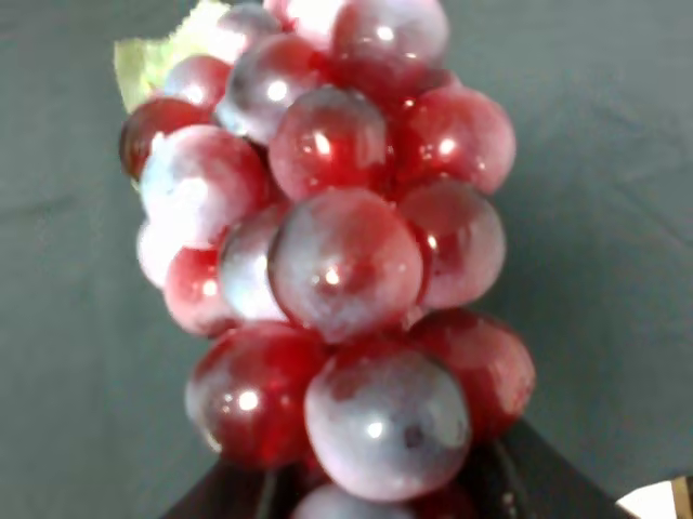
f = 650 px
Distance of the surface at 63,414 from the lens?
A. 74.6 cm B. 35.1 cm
B
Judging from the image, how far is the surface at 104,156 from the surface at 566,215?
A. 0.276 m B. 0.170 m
A
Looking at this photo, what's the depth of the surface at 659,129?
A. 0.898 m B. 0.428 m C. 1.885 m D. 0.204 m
B
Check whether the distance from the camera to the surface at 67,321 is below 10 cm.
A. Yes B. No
B
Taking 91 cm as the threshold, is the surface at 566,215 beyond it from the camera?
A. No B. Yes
A
